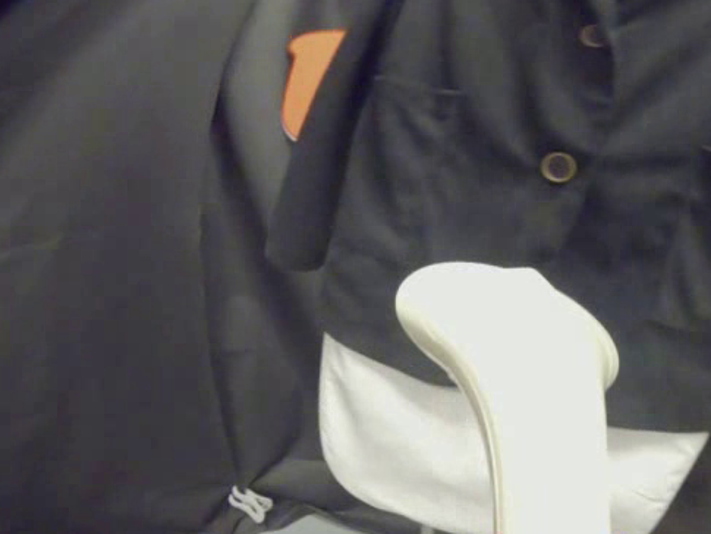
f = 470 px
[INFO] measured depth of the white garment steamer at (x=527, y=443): 0.10 m
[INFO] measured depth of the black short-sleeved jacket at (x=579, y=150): 0.27 m
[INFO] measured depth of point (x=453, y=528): 0.33 m
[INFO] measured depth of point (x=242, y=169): 0.95 m
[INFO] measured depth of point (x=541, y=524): 0.09 m
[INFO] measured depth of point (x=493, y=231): 0.30 m
